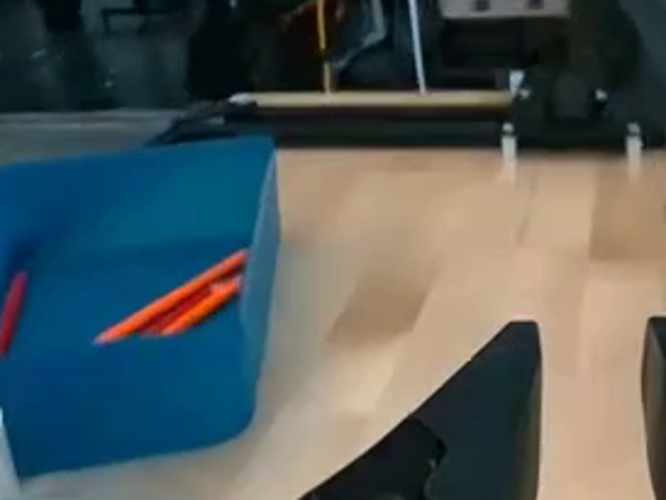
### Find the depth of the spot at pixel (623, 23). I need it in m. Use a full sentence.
From the viewpoint of this photo, the spot at pixel (623, 23) is 0.256 meters away.

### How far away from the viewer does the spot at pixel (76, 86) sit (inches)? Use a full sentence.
From the viewpoint of this photo, the spot at pixel (76, 86) is 147.6 inches away.

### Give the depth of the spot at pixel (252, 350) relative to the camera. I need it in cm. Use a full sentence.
The distance between the lens and the spot at pixel (252, 350) is 39.6 centimeters.

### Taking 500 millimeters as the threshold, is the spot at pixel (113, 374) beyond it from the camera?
no

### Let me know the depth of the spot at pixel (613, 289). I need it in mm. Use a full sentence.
In this image, the depth of the spot at pixel (613, 289) is roughly 449 millimeters.

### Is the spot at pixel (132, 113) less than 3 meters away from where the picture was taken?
no

